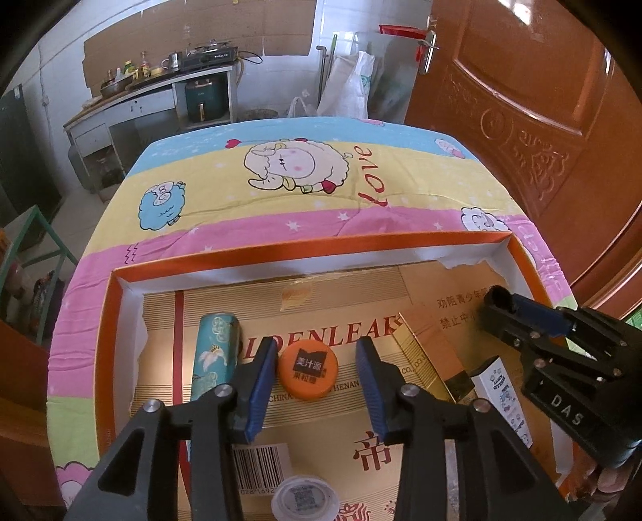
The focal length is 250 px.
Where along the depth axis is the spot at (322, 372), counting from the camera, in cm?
Around 11.1 centimetres.
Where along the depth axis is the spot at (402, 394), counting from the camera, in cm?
Around 7.6 centimetres.
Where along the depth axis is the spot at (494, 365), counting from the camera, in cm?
Around 11.6 centimetres.
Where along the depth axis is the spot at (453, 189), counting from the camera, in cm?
Around 24.6 centimetres.
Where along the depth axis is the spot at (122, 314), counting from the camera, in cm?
Around 11.3 centimetres.
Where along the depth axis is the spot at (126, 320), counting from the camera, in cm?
Around 11.5 centimetres.
